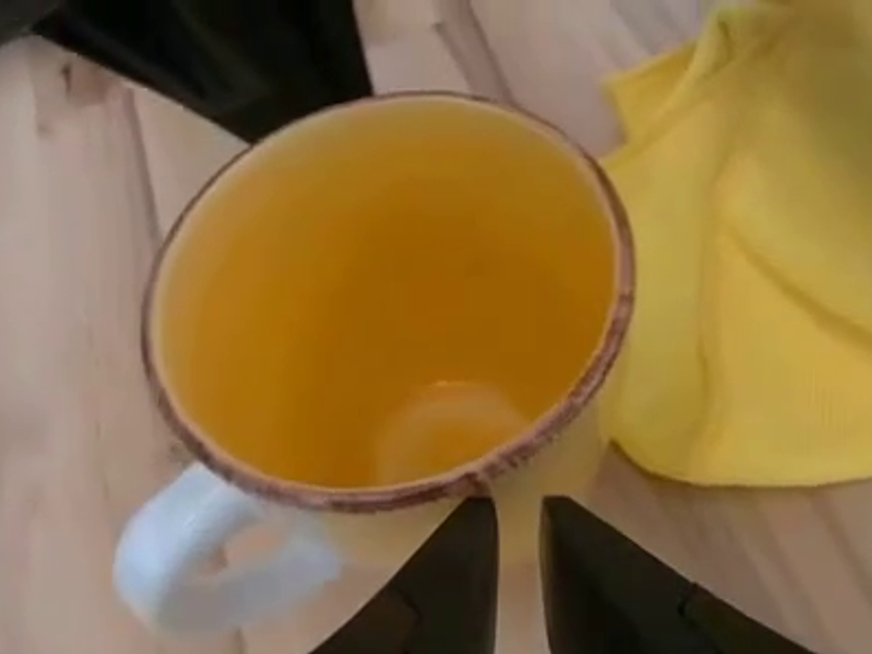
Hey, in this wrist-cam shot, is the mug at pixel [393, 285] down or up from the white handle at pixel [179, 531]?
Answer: up
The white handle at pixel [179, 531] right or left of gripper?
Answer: left
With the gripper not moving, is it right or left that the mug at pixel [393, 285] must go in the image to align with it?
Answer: right
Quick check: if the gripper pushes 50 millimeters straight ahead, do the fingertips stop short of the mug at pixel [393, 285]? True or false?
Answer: true
